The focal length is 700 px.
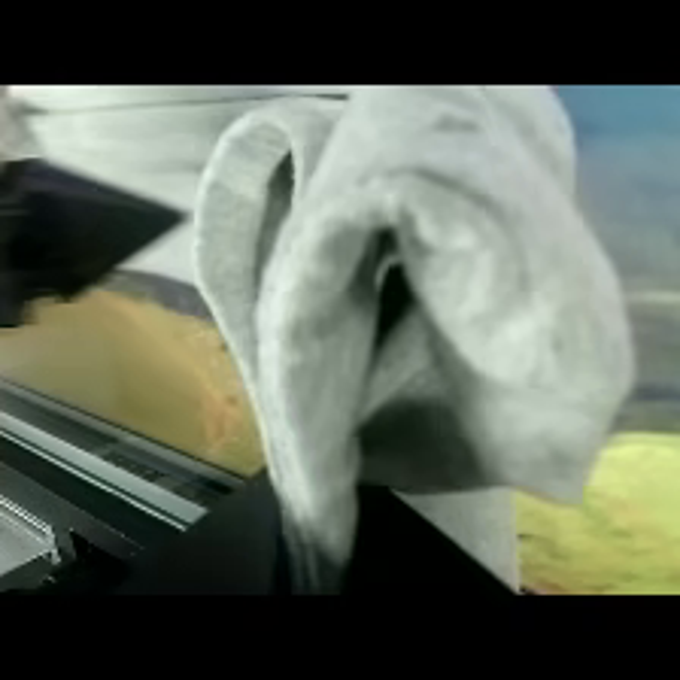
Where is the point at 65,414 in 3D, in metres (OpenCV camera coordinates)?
(-0.252, 0.040, 0.763)

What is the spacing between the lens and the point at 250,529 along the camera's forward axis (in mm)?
119

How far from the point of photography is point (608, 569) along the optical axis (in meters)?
0.37

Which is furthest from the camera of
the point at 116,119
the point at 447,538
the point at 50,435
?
the point at 50,435

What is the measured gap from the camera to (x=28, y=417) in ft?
2.74

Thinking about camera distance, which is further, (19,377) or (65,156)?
(19,377)

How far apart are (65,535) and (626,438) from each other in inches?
25.59

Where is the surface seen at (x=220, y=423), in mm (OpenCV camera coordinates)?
(-62, 37, 570)

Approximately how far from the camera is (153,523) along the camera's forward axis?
69.9 centimetres

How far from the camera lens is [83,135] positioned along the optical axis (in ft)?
1.84

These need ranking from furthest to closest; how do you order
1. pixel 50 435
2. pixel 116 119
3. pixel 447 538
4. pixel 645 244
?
pixel 50 435, pixel 116 119, pixel 645 244, pixel 447 538

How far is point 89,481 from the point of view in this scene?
2.538ft

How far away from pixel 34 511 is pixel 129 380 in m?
0.30

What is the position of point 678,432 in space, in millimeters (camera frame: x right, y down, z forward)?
(178, 25, 324)

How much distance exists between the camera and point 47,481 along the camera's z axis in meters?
0.81

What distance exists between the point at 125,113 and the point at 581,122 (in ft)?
1.10

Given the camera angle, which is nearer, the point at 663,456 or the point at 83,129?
the point at 663,456

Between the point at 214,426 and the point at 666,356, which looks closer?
the point at 666,356

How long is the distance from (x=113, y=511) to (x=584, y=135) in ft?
1.93

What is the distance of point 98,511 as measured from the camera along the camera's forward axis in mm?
742

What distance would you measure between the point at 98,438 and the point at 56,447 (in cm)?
10.7

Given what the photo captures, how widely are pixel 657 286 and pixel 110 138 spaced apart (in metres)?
0.41

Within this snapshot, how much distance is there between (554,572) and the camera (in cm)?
39.5
